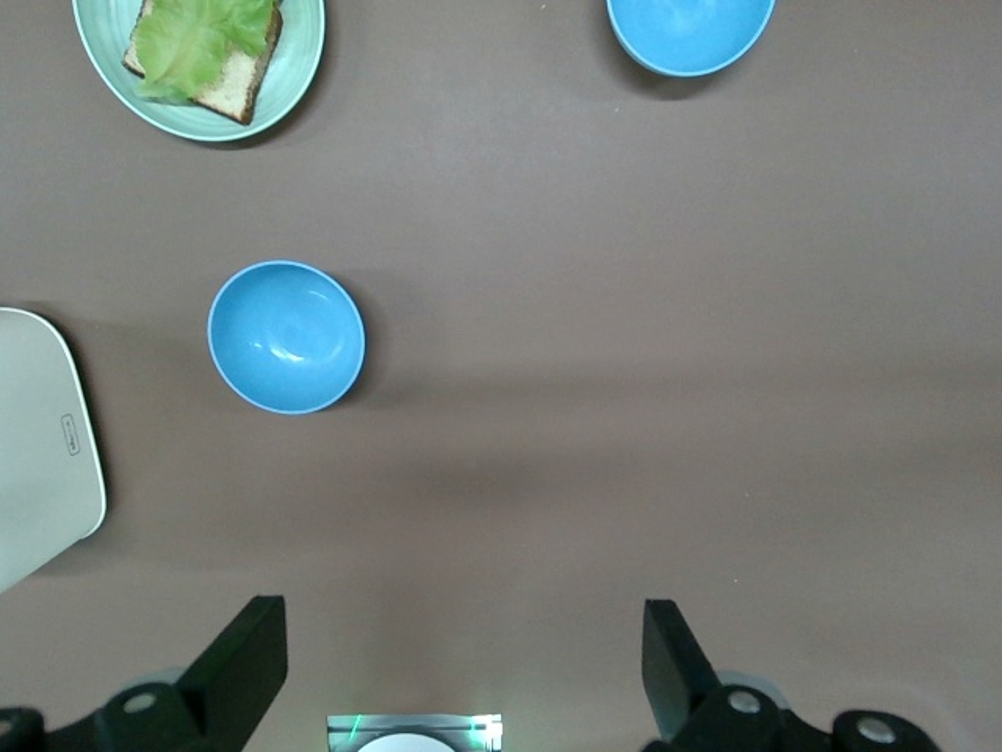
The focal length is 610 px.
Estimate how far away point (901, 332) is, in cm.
59.3
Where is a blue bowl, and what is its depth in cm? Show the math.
Location: (287, 332)
Edge pixels: (229, 279), (343, 393)
Apparent span = √((343 − 229)² + (393 − 279)²) = 161 px
Actual span ≈ 13.5 cm
Distance from the camera = focal length × actual span / apparent span = 610 × 13.5 / 161 = 51.1 cm
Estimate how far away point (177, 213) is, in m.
0.550
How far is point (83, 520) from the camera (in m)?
0.570
